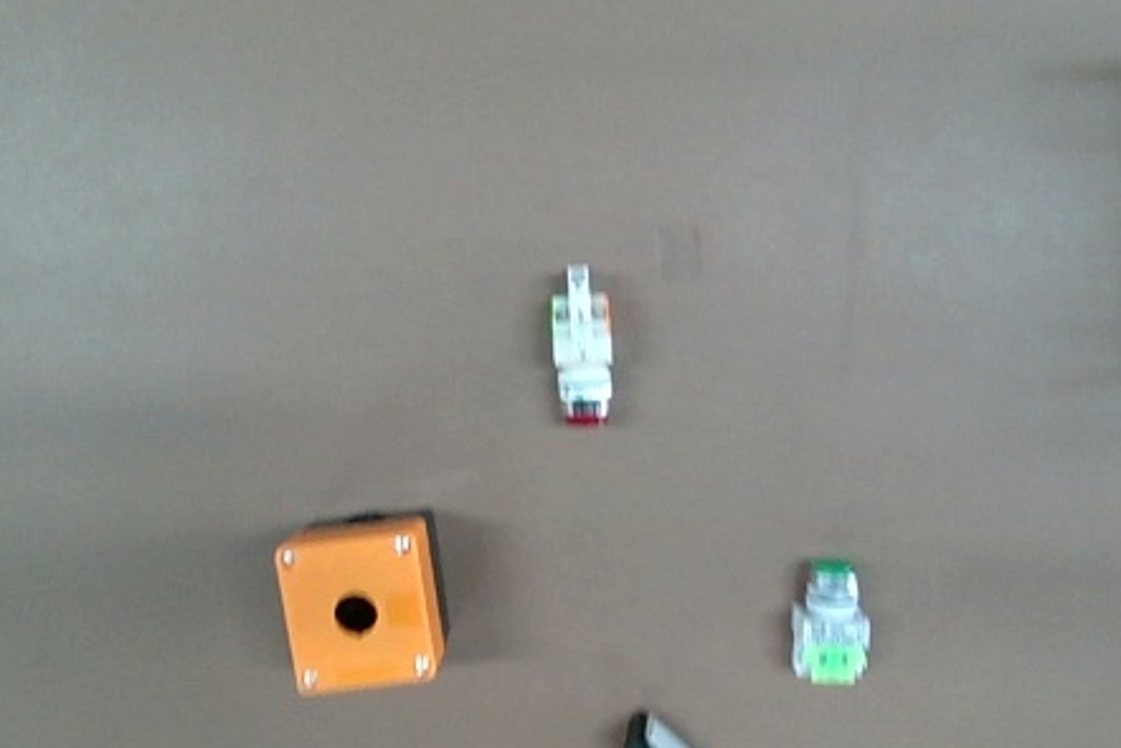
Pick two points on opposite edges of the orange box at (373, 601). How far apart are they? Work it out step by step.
Physical size: about 7.7 cm
Endpoints: (286, 612), (439, 593)
Apparent size = sqrt((439 - 286)^2 + (612 - 593)^2) = 154 px
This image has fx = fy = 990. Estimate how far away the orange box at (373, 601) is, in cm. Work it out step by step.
Distance = focal length * physical size / apparent size = 990 * 7.7 / 154 = 49.5 cm
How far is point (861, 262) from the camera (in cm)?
53.8
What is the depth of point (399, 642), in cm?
49.8
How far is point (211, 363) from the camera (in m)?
0.54
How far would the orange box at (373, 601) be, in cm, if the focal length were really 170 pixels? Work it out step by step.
Distance = focal length * physical size / apparent size = 170 * 7.7 / 154 = 8.5 cm
